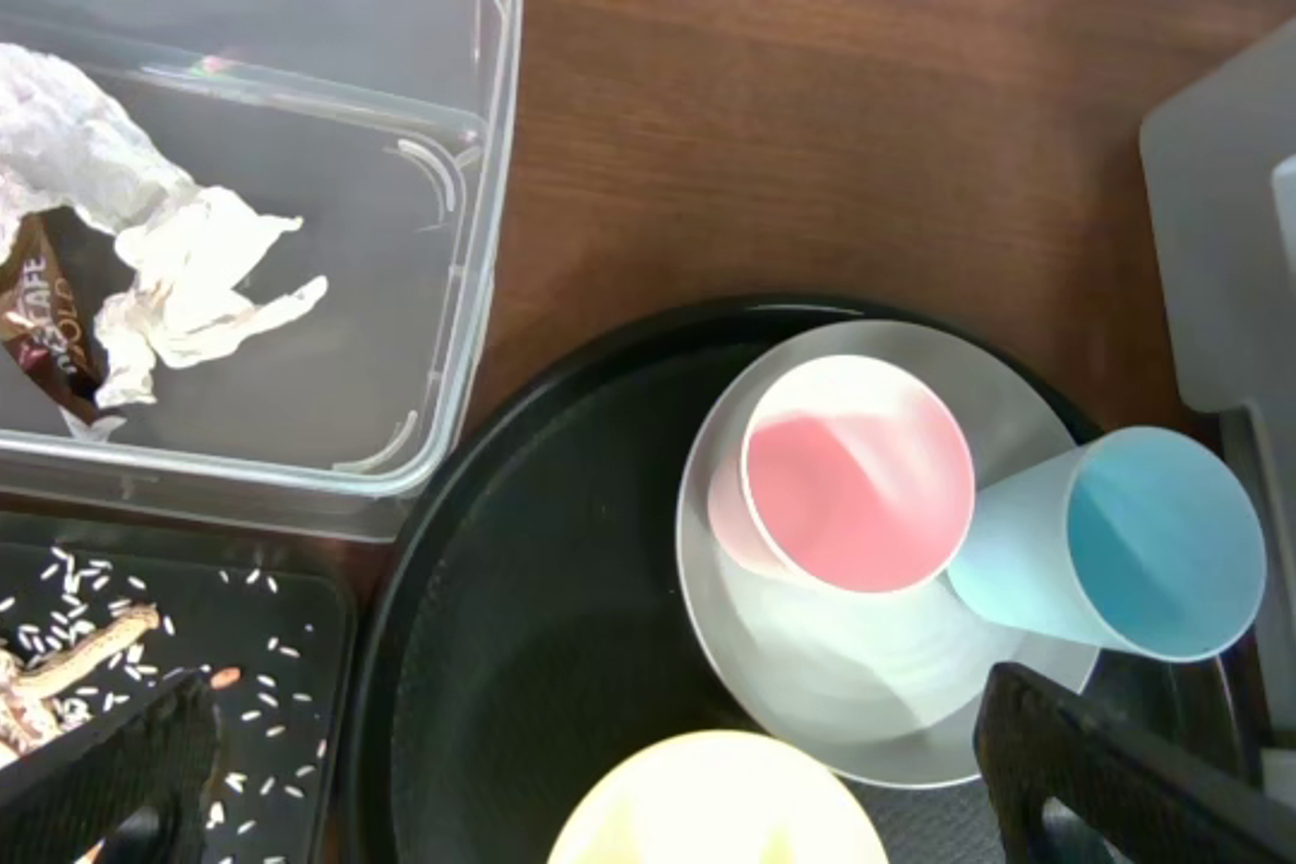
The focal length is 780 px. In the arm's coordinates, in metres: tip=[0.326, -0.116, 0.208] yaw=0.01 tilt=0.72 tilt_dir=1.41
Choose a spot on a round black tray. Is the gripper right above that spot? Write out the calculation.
Round black tray: at (534, 663)
Going straight down, the gripper lands at: (519, 658)
Offset right in the picture ≈ 0.006 m
Offset up in the picture ≈ -0.002 m
Picture right, in the arm's axes = (cos(yaw), sin(yaw)) = (cos(0.01), sin(0.01)) = (1.000, 0.010)
Picture up, in the arm's axes = (-sin(yaw), cos(yaw)) = (-0.010, 1.000)
Move = offset right × picture right + offset up × picture up = 0.006 × (1.000, 0.010) + (-0.002) × (-0.010, 1.000) = (0.006, -0.002) m
Target = tip + move = (0.326, -0.116) + (0.006, -0.002) = (0.332, -0.118) m
Distance to move = √(0.006² + (-0.002)²) = 0.006 m
Lined up (within 0.02 m)? 0.006 < 0.02, so yes
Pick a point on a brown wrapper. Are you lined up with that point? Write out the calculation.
Brown wrapper: at (25, 289)
Going straight down, the gripper lands at: (519, 658)
Offset right in the picture ≈ -0.180 m
Offset up in the picture ≈ 0.124 m
Picture right, in the arm's axes = (cos(yaw), sin(yaw)) = (cos(0.01), sin(0.01)) = (1.000, 0.010)
Picture up, in the arm's axes = (-sin(yaw), cos(yaw)) = (-0.010, 1.000)
Move = offset right × picture right + offset up × picture up = -0.180 × (1.000, 0.010) + 0.124 × (-0.010, 1.000) = (-0.181, 0.122) m
Target = tip + move = (0.326, -0.116) + (-0.181, 0.122) = (0.145, 0.006) m
Distance to move = √((-0.181)² + 0.122²) = 0.218 m
Lined up (within 0.02 m)? 0.218 ≥ 0.02, so no
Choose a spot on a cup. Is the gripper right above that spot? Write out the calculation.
Cup: at (1114, 550)
Going straight down, the gripper lands at: (519, 658)
Offset right in the picture ≈ 0.205 m
Offset up in the picture ≈ 0.039 m
Picture right, in the arm's axes = (cos(yaw), sin(yaw)) = (cos(0.01), sin(0.01)) = (1.000, 0.010)
Picture up, in the arm's axes = (-sin(yaw), cos(yaw)) = (-0.010, 1.000)
Move = offset right × picture right + offset up × picture up = 0.205 × (1.000, 0.010) + 0.039 × (-0.010, 1.000) = (0.205, 0.041) m
Target = tip + move = (0.326, -0.116) + (0.205, 0.041) = (0.531, -0.075) m
Distance to move = √(0.205² + 0.041²) = 0.209 m
Lined up (within 0.02 m)? 0.209 ≥ 0.02, so no
